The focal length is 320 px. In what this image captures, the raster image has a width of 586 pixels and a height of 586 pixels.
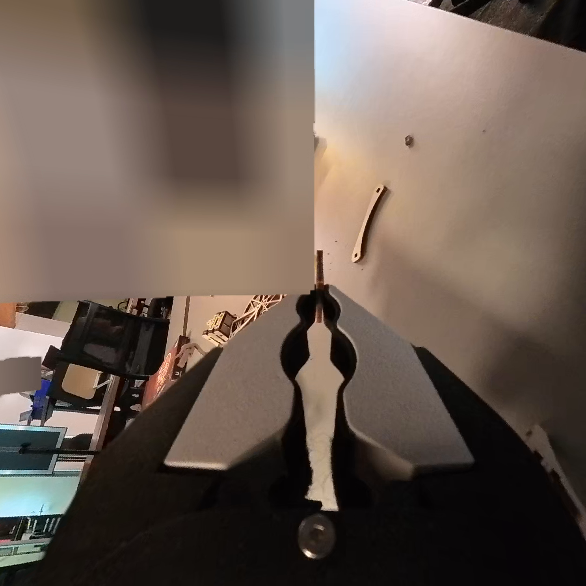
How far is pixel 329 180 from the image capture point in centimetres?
30.3

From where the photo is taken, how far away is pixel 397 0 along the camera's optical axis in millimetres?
296

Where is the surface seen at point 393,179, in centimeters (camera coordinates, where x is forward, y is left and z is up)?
(21.7, -7.0, 7.6)

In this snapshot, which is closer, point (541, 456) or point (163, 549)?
point (163, 549)

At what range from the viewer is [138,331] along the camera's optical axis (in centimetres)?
230.1

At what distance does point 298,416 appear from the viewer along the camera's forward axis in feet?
0.239

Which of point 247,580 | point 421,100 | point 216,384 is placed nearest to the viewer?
point 247,580

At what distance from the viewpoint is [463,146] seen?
172 mm

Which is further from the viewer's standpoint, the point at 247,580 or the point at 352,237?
the point at 352,237

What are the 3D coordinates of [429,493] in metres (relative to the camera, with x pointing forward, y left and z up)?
(0.055, -0.026, -0.038)

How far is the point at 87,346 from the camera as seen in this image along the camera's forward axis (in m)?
2.028

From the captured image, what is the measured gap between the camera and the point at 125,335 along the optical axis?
2.230 metres

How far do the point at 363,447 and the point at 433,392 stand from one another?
0.025 m

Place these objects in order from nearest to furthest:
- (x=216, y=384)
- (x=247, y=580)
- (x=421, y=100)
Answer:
(x=247, y=580) < (x=216, y=384) < (x=421, y=100)

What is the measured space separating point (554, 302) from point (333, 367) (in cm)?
13.1

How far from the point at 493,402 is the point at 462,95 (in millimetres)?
172

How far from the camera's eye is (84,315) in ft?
6.948

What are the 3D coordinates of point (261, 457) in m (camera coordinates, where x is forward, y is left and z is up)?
(0.064, 0.006, -0.034)

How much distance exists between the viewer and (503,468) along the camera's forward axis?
5.7 centimetres

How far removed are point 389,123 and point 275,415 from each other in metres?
0.243

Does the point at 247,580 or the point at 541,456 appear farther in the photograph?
the point at 541,456

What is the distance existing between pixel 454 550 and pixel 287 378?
1.99 inches

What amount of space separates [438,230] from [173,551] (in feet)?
0.562
